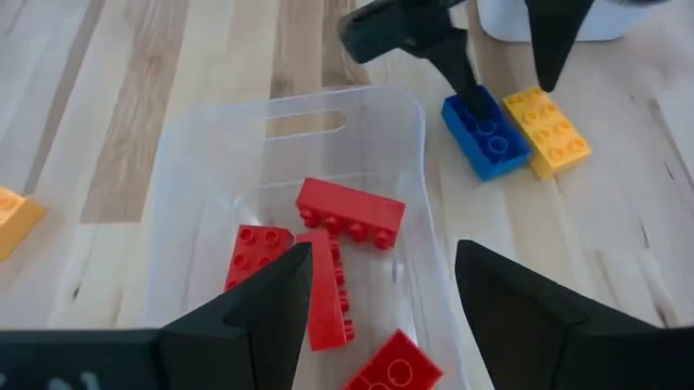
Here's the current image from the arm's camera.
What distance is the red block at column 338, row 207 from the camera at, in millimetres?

The camera is 212 mm from the red block at column 338, row 207.

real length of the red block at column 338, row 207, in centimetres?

Somewhere around 6.3 cm.

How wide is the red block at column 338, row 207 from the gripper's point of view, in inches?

About 1.0 in across.

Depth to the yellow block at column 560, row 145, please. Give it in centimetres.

Close to 24.0 cm.

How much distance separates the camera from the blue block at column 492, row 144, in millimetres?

It's roughly 243 mm from the lens.

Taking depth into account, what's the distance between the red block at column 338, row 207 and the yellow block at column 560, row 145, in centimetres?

15.9 cm

